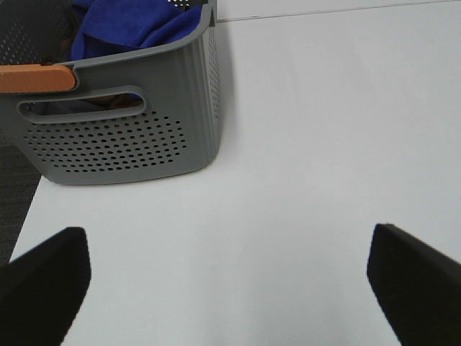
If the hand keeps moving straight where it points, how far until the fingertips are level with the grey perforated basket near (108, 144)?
about 26.9 centimetres
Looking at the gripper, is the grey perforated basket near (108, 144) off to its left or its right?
left
